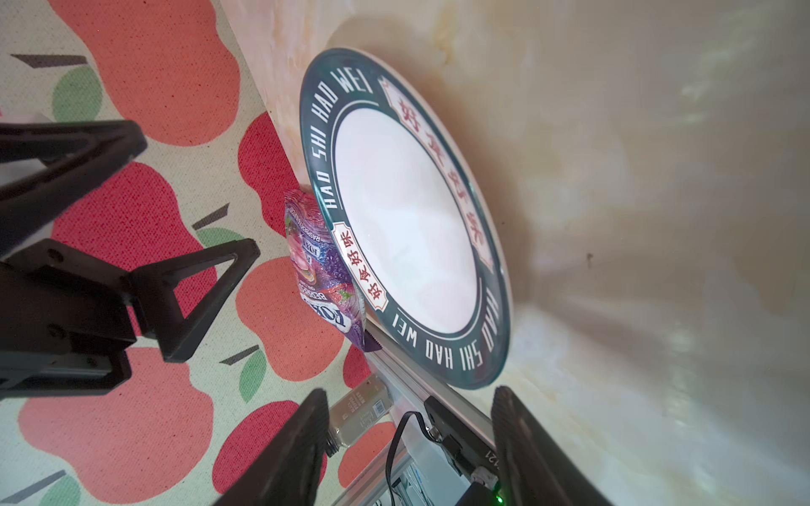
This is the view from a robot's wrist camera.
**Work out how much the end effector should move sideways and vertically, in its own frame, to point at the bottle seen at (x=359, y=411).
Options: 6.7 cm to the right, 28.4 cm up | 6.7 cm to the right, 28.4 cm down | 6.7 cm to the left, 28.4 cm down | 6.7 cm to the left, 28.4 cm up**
6.7 cm to the left, 28.4 cm down

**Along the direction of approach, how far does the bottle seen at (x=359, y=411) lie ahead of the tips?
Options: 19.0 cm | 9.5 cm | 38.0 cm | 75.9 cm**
19.0 cm

